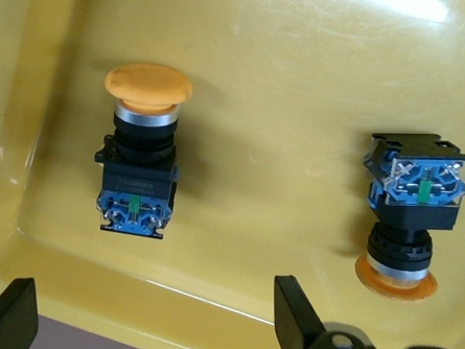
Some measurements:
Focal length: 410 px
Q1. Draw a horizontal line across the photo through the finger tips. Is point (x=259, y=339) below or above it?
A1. In the photo, point (x=259, y=339) is below the finger tips.

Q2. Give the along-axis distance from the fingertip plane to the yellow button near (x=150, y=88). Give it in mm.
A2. Looks like 19 millimeters.

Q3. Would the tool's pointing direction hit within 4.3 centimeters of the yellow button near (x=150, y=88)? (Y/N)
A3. N

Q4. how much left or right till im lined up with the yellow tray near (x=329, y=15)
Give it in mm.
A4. Just about 78 millimeters to the right.

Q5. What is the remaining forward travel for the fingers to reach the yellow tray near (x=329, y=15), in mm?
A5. About 32 millimeters, forward only.

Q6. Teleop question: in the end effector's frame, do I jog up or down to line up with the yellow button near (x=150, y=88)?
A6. Move up.

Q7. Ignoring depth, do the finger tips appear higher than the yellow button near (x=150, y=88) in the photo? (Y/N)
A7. N.

